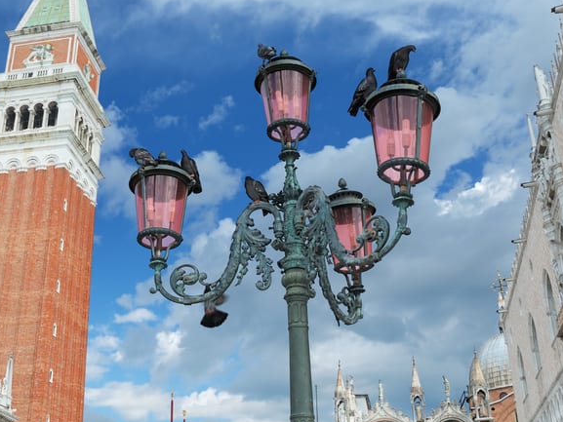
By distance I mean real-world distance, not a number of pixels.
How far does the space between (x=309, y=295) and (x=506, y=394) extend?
61857 mm

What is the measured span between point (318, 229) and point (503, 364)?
63.0 metres

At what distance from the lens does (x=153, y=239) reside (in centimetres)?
772

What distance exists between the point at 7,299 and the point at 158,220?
40736 mm

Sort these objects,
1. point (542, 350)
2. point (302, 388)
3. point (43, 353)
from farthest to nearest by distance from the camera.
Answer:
point (43, 353) > point (542, 350) > point (302, 388)

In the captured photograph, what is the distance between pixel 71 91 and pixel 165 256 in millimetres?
45684

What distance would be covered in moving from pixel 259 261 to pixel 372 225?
1.20 meters

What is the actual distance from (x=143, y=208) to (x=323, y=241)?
1.97 meters

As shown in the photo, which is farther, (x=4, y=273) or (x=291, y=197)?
(x=4, y=273)

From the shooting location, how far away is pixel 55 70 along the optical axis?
5122cm

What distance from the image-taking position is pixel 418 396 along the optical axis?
68.1m

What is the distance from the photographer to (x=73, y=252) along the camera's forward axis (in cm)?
4928

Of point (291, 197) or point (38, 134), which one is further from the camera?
point (38, 134)

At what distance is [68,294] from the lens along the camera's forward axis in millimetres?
47831

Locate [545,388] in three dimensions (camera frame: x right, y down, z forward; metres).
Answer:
(11.31, 7.63, 32.06)

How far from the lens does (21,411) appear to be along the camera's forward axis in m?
41.7

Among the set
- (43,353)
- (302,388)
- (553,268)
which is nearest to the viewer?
(302,388)

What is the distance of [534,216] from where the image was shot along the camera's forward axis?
29893 millimetres

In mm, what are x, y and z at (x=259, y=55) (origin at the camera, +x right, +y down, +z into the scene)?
(-256, -1737, 8066)

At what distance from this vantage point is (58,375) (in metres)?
44.6

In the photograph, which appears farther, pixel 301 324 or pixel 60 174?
pixel 60 174

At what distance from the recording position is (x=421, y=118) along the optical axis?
7.14 m

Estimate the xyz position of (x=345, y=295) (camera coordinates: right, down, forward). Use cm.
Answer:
(70, 94, 806)
